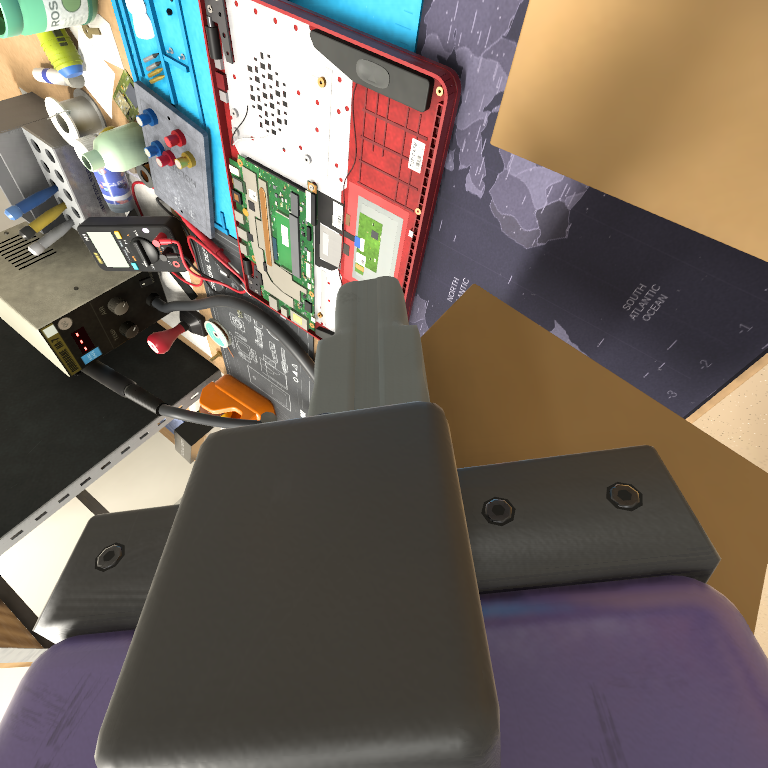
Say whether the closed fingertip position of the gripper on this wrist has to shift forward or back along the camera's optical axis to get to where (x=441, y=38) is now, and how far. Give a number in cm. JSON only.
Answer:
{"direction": "forward", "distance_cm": 10.9}

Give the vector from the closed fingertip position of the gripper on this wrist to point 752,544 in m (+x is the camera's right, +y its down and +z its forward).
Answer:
(0.118, 0.073, -0.011)

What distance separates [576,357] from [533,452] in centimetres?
4.8

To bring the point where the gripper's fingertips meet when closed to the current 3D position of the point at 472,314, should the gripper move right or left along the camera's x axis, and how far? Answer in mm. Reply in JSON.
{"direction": "right", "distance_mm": 37}

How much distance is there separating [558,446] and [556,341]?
0.150ft

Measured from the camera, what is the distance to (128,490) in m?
1.694

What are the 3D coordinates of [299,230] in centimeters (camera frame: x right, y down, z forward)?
(-7.7, -14.0, 42.4)

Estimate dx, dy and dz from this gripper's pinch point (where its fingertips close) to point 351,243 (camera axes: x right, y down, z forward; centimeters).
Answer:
(-2.5, -9.7, 24.3)

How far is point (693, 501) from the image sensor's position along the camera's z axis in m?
0.150

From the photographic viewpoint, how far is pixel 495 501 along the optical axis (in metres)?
0.069

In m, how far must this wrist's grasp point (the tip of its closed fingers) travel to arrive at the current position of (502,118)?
0.079

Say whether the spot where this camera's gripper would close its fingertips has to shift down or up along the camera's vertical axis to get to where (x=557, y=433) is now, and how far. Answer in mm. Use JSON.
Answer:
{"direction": "down", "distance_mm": 40}

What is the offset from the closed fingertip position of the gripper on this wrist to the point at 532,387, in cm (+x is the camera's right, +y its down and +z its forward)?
(5.5, 2.4, 0.7)

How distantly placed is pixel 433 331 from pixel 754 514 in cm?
12.1

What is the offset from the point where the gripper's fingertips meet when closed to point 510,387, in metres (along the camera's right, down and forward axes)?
(0.047, 0.024, 0.005)

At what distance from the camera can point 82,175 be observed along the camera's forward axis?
581mm

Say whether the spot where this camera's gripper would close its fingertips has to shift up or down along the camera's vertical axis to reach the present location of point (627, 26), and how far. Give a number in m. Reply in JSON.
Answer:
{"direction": "up", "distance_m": 0.072}

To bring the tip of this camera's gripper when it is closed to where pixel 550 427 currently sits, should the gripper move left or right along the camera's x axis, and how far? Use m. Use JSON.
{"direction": "right", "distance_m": 0.058}

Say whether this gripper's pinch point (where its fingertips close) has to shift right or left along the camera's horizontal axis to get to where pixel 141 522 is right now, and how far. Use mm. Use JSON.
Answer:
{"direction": "left", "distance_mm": 38}

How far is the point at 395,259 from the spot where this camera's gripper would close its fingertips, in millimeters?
237
